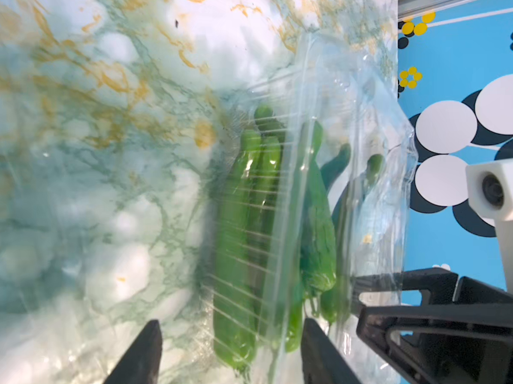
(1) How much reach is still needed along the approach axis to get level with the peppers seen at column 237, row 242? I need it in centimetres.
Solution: ~5.4 centimetres.
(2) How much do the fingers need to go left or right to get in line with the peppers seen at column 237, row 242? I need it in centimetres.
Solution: Right by 0.7 centimetres.
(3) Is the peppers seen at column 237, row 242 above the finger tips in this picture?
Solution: Yes.
